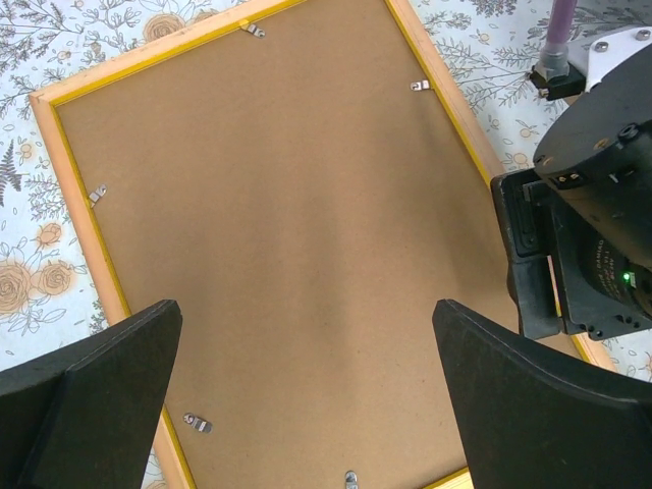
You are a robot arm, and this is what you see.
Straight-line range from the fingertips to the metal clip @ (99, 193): 0.299 m.
